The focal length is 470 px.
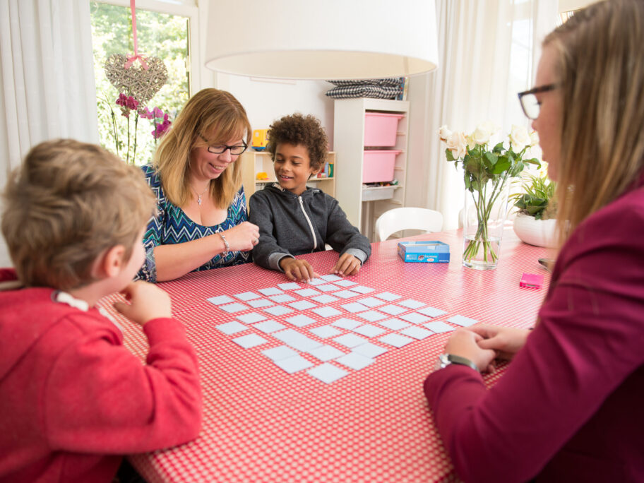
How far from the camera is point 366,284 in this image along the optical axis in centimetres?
161

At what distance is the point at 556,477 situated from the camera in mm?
678

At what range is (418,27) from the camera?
1085 mm

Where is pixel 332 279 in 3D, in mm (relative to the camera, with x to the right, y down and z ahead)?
(38, 134, 1647)

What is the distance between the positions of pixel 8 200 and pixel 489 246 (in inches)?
63.4

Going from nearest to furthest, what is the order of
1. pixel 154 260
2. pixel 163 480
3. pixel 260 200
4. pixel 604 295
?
pixel 604 295 < pixel 163 480 < pixel 154 260 < pixel 260 200

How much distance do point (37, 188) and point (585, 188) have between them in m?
0.79

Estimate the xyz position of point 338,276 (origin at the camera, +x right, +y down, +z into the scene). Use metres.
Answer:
(0.06, 0.13, 1.70)

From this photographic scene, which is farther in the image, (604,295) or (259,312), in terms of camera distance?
(259,312)

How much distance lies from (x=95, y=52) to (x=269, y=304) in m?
2.75

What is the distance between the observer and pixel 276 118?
400cm

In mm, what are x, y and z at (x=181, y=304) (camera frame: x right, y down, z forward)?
(-405, 182, 1349)

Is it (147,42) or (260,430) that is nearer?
(260,430)

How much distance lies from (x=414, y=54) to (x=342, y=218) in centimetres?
127

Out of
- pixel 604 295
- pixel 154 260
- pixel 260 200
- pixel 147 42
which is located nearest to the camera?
pixel 604 295

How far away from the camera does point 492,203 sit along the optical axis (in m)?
1.78

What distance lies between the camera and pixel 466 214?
6.02 ft

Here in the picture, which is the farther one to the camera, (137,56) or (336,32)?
(137,56)

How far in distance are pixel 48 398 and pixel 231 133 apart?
1330mm

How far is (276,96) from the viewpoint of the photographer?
13.1ft

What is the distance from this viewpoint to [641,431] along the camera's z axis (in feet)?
2.00

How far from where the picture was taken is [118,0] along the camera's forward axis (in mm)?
3157

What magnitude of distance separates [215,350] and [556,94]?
0.82 meters
